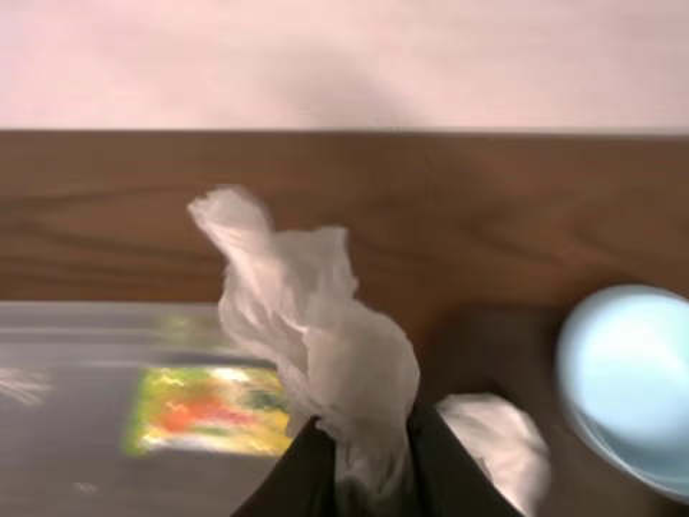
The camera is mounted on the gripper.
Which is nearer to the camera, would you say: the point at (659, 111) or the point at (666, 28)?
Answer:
the point at (666, 28)
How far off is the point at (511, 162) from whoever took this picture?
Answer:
0.417 meters
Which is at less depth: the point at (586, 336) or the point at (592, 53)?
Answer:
the point at (586, 336)
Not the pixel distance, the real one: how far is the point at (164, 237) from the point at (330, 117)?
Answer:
0.182 meters
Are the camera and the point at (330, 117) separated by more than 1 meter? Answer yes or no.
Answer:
no
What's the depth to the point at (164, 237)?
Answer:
0.404 meters
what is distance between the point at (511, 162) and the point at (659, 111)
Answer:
0.136 meters
